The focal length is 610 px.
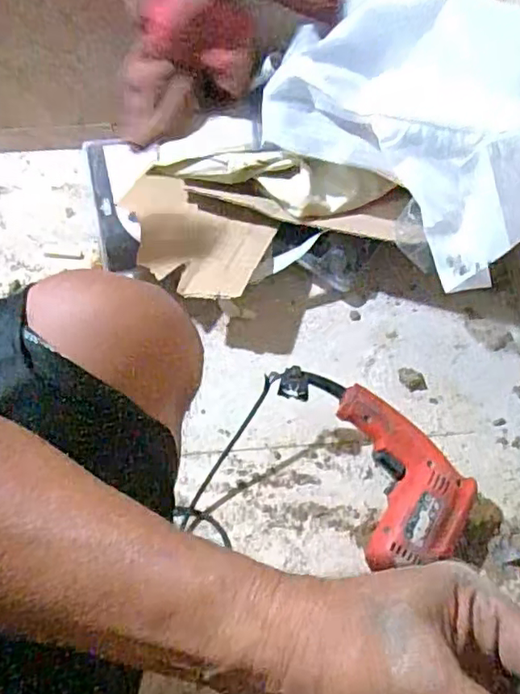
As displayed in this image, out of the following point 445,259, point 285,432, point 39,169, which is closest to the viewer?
point 445,259

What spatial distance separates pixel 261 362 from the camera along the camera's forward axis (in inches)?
32.98

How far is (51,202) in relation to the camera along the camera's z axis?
3.295 ft

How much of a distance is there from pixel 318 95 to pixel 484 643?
2.041 ft

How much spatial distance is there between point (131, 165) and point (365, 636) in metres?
0.803

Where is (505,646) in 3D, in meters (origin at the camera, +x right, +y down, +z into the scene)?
(0.102, 0.124, 0.257)

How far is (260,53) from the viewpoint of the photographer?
0.836m

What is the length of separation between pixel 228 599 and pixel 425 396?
1.894 ft

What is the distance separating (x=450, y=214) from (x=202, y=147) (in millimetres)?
370

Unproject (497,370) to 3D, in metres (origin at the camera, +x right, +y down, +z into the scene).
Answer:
(0.322, 0.032, 0.812)

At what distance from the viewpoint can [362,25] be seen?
0.692 metres

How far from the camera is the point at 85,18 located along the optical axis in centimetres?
81.0

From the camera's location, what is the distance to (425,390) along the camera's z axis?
2.629ft

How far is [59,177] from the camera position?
1.026 m

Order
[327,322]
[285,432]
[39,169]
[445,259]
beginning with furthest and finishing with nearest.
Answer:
[39,169] > [327,322] > [285,432] > [445,259]

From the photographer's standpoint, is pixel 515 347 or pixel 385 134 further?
pixel 515 347

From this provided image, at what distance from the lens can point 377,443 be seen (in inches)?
27.25

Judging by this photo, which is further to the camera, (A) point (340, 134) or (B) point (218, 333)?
(B) point (218, 333)

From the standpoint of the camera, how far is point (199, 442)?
77.5 cm

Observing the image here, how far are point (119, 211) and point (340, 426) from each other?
1.456ft

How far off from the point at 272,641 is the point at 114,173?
80.6 centimetres

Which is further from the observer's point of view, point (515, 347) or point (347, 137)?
point (515, 347)

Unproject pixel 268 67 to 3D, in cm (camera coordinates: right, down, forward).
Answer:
(1.3, -40.2, 84.5)
